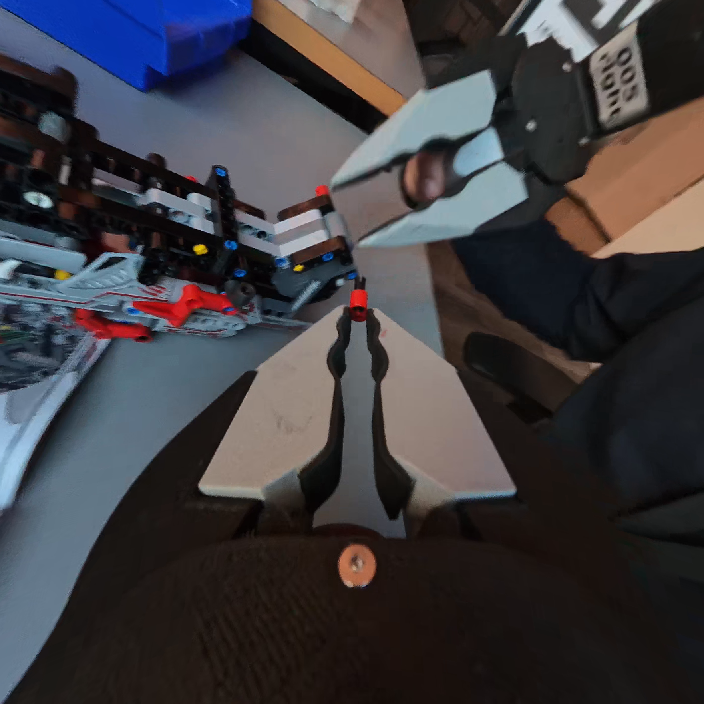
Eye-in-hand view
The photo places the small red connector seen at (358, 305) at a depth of 6 inches.
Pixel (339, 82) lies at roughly 18 inches from the camera.
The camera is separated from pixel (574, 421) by 11 inches.
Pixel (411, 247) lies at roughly 15 inches from the camera.
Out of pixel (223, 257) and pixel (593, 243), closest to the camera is pixel (223, 257).
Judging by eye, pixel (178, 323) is 6 inches from the camera.
